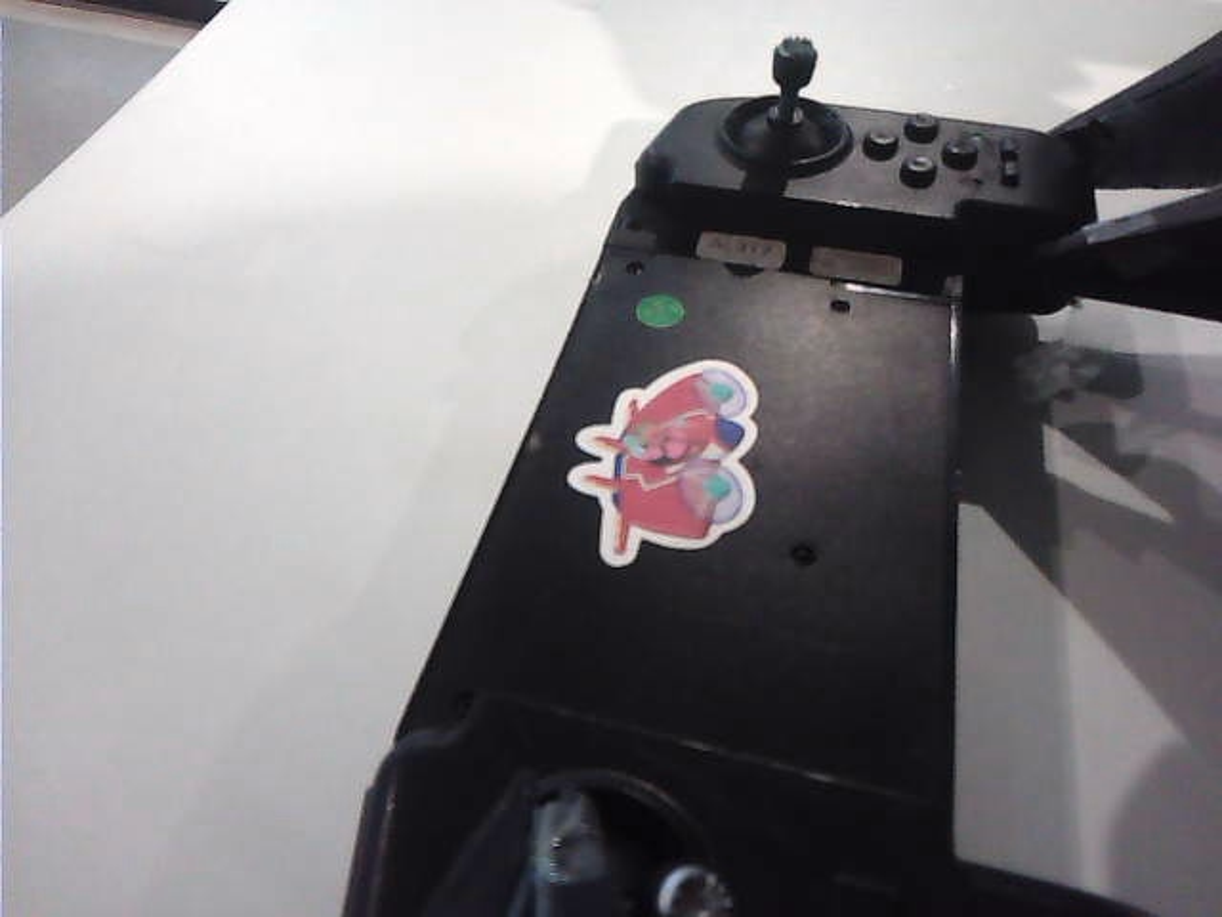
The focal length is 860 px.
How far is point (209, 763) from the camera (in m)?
0.15
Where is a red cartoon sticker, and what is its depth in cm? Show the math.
Pixel: (669, 478)
Edge pixels: (596, 497), (754, 430)
Size in the image = √((754 - 596)² + (497 - 430)²) = 172 px
Physical size ≈ 3.4 cm
Depth = focal length × physical size / size in the image = 860 × 3.4 / 172 = 17.0 cm
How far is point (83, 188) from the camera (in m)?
0.24
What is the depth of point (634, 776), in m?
0.12
